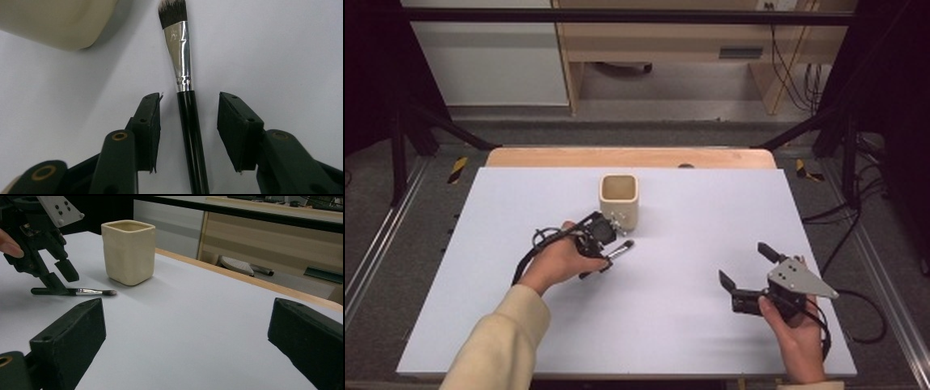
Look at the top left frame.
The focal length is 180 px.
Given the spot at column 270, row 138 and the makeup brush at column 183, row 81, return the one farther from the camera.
The makeup brush at column 183, row 81
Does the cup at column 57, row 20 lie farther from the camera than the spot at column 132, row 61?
No
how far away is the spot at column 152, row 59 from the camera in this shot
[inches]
Around 4.9 in
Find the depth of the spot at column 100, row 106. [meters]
Around 0.129 m
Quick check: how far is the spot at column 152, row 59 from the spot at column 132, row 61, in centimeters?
Around 1.4 cm
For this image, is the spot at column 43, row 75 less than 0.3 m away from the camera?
Yes
